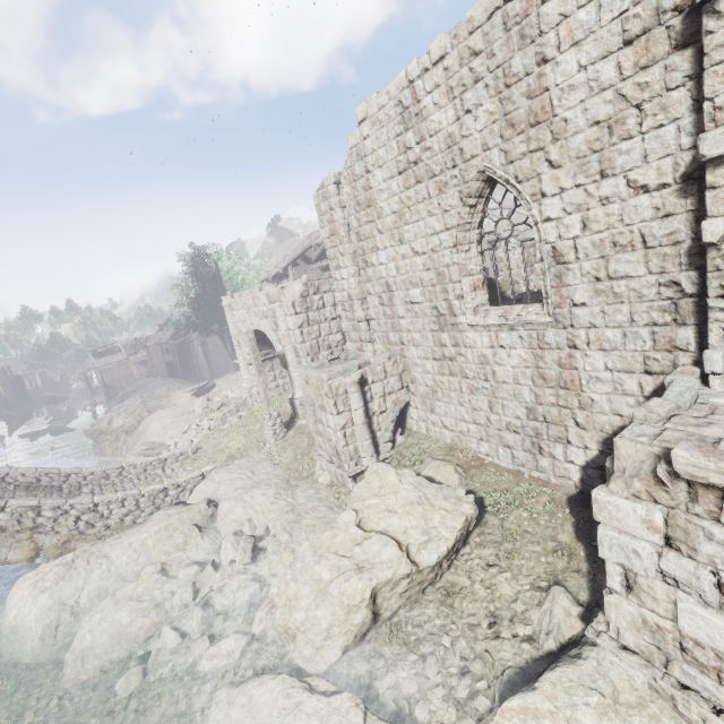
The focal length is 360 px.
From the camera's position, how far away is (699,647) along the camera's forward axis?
156 inches

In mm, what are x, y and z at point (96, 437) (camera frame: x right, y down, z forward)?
(-19099, 5416, 26062)

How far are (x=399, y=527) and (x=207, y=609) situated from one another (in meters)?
5.45

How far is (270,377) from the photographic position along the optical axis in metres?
20.8

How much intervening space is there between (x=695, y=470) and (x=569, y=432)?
168 inches

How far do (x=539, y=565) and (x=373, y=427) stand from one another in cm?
549

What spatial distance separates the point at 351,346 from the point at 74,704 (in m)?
11.2

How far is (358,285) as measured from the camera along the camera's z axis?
461 inches

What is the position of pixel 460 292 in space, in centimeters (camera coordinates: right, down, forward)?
(244, -172, 893)

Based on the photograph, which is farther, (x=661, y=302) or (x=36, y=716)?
(x=36, y=716)

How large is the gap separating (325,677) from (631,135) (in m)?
10.4

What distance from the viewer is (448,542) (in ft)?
22.0

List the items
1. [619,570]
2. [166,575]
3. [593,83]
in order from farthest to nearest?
[166,575]
[593,83]
[619,570]

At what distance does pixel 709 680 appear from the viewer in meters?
3.97

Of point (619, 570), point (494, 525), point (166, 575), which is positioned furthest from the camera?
point (166, 575)

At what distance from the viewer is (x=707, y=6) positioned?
173 inches

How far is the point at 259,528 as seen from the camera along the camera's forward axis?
1106 cm

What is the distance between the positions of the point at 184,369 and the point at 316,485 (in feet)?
170

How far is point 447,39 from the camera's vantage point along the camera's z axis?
7.34 metres

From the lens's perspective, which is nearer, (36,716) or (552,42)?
(552,42)

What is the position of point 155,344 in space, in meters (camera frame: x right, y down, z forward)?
(-29.62, -2.52, 51.94)

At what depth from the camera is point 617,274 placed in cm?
616

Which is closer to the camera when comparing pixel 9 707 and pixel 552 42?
pixel 552 42
